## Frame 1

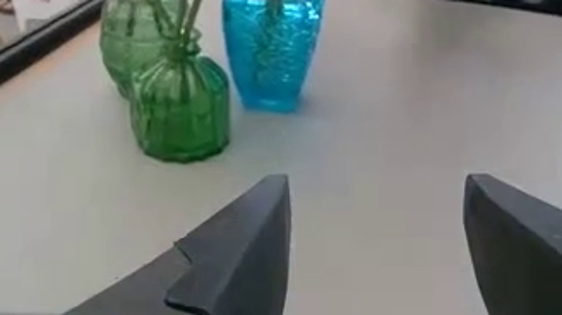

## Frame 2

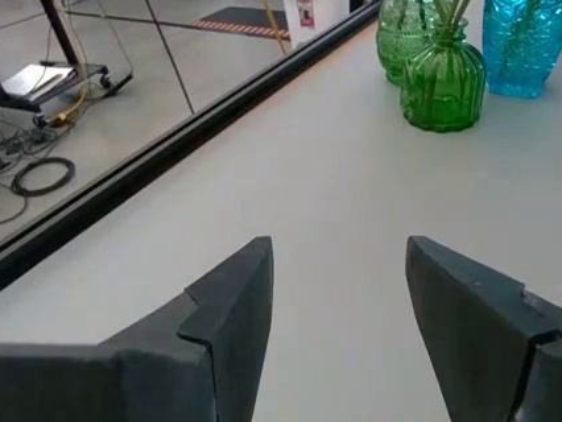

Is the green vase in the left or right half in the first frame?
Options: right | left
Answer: left
